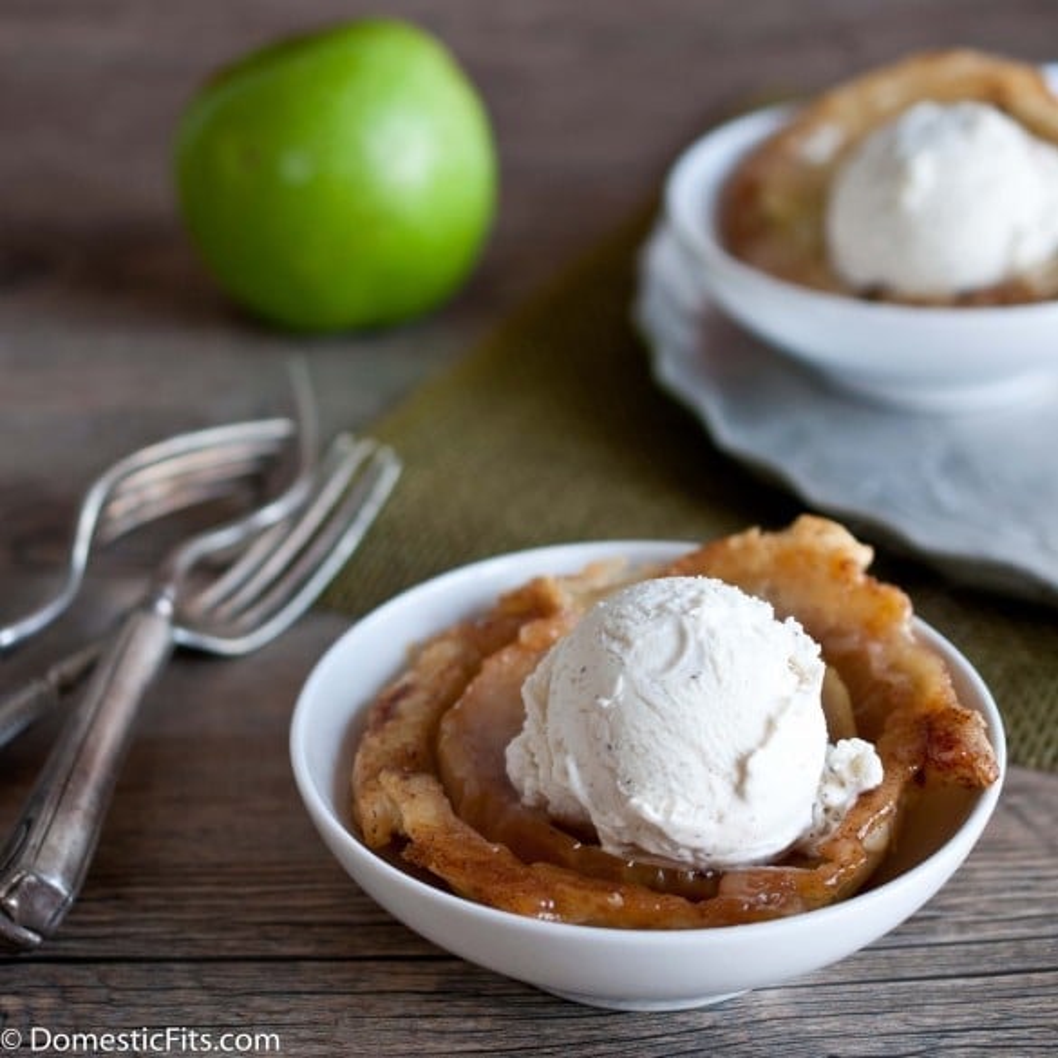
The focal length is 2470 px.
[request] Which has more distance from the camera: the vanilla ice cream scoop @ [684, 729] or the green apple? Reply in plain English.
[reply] As for the green apple and the vanilla ice cream scoop @ [684, 729], the farther away is the green apple.
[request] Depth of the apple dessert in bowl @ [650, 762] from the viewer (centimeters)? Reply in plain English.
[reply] The apple dessert in bowl @ [650, 762] appears at a camera distance of 40.6 centimeters.
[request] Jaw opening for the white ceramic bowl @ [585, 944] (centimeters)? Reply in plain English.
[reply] A grasp on the white ceramic bowl @ [585, 944] requires a jaw opening of about 10.1 centimeters.
